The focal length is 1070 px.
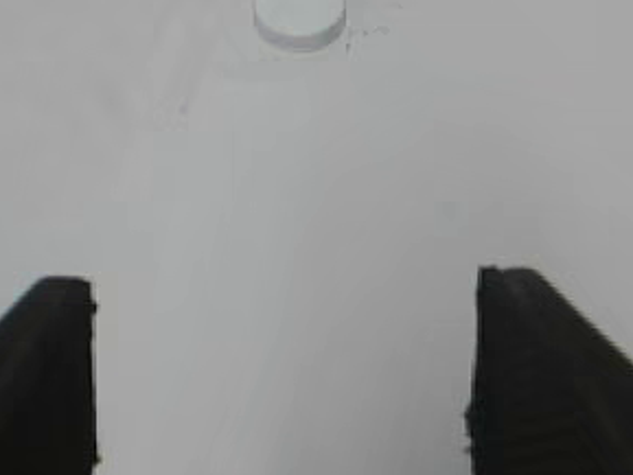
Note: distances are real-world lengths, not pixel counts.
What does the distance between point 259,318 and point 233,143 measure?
75 mm

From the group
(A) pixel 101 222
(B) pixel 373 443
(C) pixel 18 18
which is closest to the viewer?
(B) pixel 373 443

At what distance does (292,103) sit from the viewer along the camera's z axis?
422mm

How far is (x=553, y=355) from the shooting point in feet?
0.325

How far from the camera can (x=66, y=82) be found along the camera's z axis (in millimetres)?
426

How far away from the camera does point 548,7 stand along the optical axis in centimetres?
45.0

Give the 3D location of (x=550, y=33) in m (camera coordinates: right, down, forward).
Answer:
(0.097, -0.085, 0.442)

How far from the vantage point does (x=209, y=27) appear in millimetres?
442

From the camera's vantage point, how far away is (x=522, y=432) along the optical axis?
0.105m

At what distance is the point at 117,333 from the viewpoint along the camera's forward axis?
1.212ft

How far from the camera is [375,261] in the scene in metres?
0.385

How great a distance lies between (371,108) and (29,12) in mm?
152

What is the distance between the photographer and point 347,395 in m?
0.360

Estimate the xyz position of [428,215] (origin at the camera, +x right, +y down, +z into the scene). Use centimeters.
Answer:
(4.1, -0.8, 39.5)

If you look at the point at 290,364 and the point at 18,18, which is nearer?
the point at 290,364

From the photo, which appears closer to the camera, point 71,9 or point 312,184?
point 312,184

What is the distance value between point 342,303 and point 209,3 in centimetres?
15.3

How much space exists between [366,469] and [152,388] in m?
0.074

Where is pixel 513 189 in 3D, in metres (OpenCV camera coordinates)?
(0.073, -0.018, 0.402)

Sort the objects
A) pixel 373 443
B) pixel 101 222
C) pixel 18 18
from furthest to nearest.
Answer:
pixel 18 18 > pixel 101 222 > pixel 373 443

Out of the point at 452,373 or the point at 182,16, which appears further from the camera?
the point at 182,16

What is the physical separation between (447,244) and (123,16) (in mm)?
169

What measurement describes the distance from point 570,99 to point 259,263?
143mm
